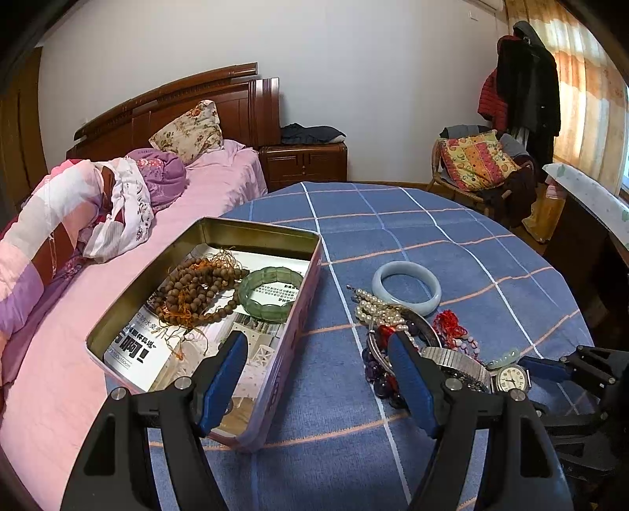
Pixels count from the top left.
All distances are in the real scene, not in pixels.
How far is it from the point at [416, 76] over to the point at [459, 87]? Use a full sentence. Measured point to point, the point at [416, 76] and the point at [459, 87] are 42.5 cm apart.
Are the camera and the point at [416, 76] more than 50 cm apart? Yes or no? yes
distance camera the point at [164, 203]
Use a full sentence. In camera coordinates, the point at [164, 203] has a depth of 76.3 cm.
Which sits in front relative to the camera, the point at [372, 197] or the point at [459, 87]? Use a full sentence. Between the point at [459, 87] and the point at [372, 197], the nearer to the camera turns out to be the point at [372, 197].
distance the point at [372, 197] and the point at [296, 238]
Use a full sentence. The direct distance between the point at [372, 197] and the point at [296, 238] works out to 20.6 cm.
